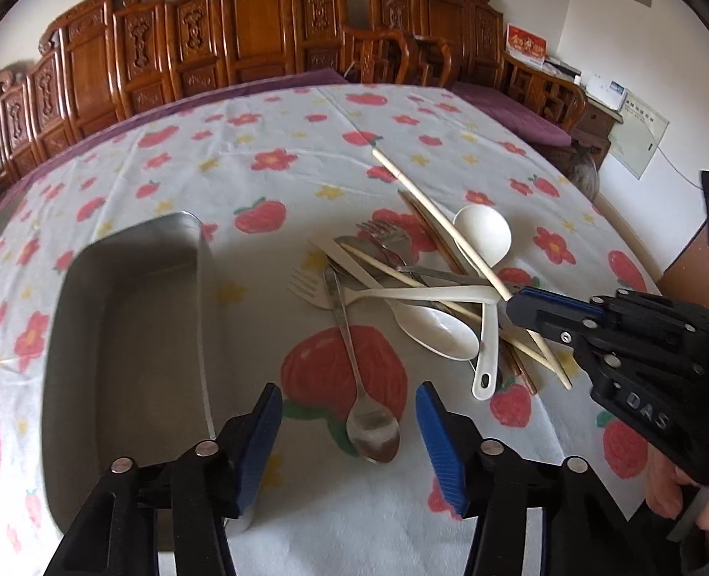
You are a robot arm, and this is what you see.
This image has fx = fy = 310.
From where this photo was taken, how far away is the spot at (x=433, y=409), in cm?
Looks like 9.8 cm.

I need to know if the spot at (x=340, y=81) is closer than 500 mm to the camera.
no

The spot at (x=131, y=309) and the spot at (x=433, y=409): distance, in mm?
Looks like 229 mm.

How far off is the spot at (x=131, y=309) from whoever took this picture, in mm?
About 195 mm.

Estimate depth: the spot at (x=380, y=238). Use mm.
Depth: 235 mm.

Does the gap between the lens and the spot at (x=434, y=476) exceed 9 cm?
yes

